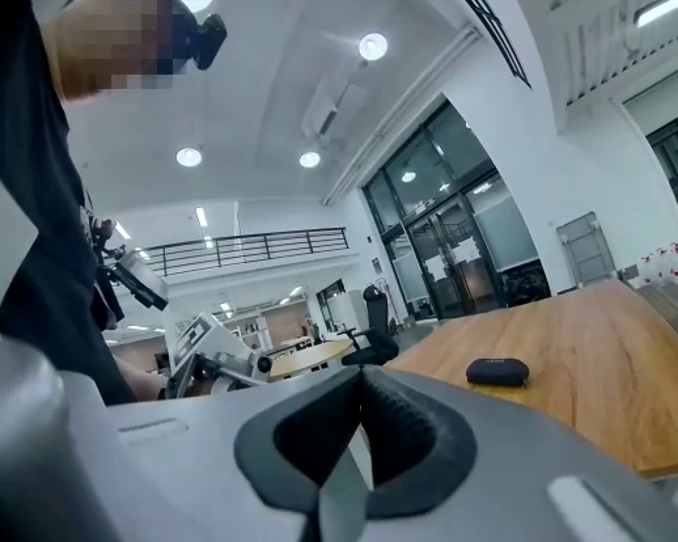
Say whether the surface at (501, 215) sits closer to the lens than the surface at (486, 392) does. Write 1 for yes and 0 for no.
0
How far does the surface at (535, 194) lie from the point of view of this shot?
6.4ft
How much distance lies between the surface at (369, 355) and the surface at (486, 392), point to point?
5.1ft
